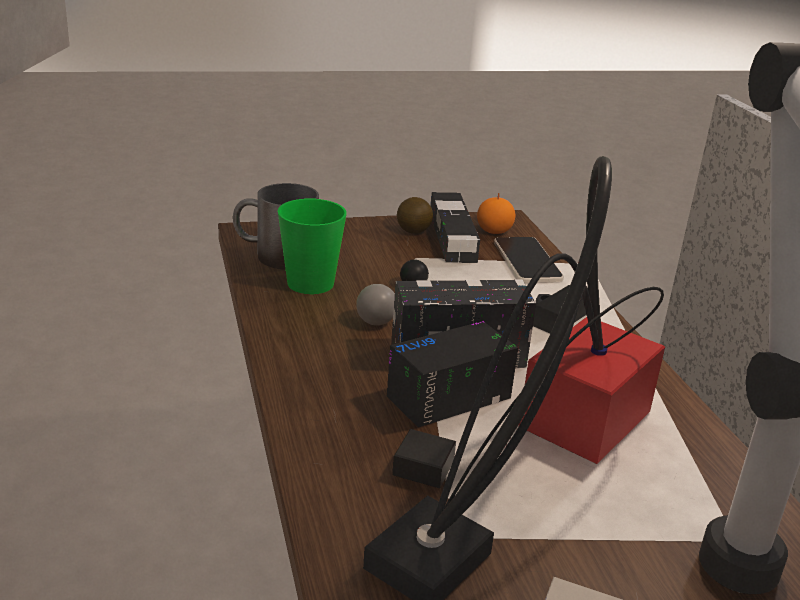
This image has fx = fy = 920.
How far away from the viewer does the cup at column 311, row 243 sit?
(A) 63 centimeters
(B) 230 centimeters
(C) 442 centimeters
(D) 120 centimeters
D
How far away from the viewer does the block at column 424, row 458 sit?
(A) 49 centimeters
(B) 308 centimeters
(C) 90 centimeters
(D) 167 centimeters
C
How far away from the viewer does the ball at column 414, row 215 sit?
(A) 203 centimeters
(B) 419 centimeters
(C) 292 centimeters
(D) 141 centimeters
D
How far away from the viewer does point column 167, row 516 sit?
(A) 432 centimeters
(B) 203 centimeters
B
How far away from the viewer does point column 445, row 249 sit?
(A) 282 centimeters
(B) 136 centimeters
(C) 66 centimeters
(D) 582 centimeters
B
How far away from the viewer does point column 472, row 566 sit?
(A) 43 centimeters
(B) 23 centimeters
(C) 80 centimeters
C
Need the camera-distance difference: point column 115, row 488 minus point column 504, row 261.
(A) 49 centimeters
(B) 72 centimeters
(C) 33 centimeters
B
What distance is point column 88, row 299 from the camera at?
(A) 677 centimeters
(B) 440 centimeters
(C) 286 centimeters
C
